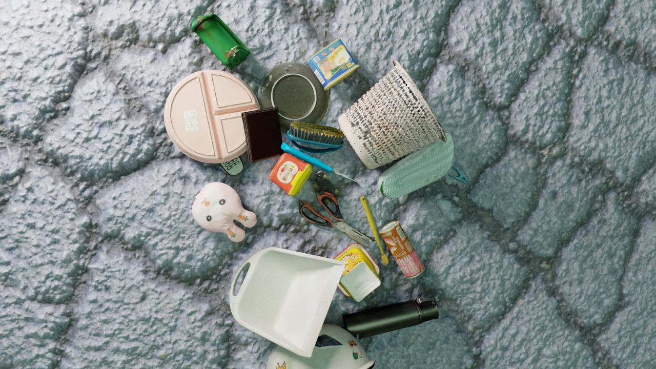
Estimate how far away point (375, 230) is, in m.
1.216
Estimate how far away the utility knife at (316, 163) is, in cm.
117.8
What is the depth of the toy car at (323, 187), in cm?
118.9
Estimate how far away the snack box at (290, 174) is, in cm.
115.9
